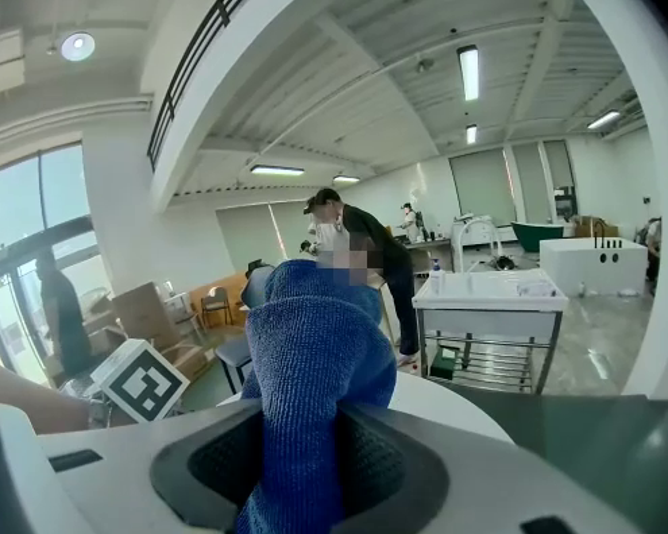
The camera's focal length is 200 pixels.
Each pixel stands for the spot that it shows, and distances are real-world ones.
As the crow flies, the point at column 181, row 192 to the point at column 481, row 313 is 4.6 metres.
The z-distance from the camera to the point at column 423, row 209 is 5.7 metres.
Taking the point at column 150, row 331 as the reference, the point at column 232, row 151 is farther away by 0.6 metres.
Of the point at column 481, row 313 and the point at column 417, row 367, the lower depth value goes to the point at column 481, row 313.
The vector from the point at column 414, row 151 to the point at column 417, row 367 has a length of 5.2 metres.
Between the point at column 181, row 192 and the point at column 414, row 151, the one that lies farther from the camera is the point at column 414, row 151.
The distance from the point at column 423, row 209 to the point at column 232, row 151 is 5.0 metres.
